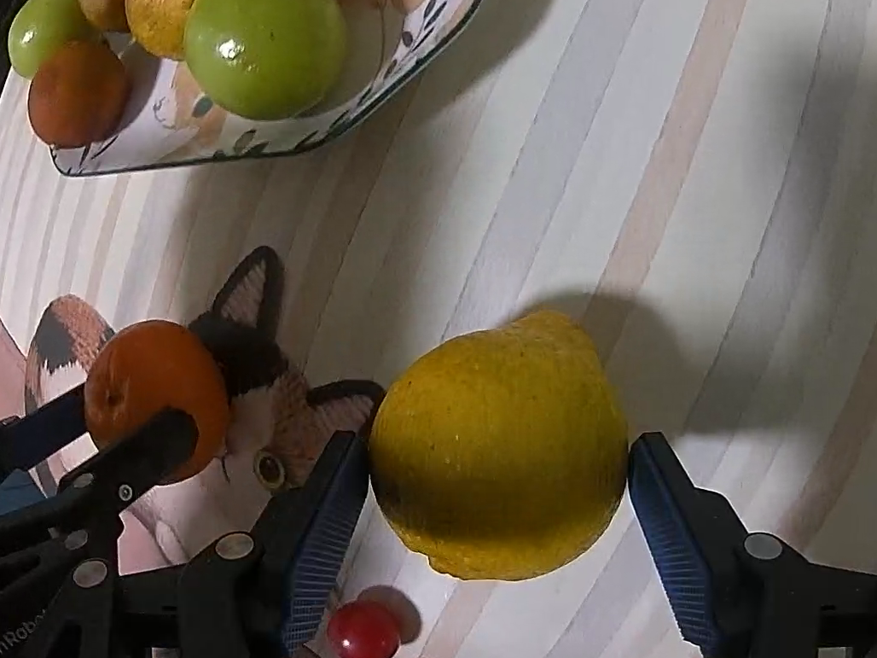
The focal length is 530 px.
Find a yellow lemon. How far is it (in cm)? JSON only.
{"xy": [497, 445], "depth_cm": 9.7}
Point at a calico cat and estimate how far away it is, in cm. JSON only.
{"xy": [284, 422], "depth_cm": 18.4}
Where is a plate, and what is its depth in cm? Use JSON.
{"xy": [407, 9], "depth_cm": 16.3}
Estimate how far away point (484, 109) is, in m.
0.164
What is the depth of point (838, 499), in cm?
13.1
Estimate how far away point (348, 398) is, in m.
0.176
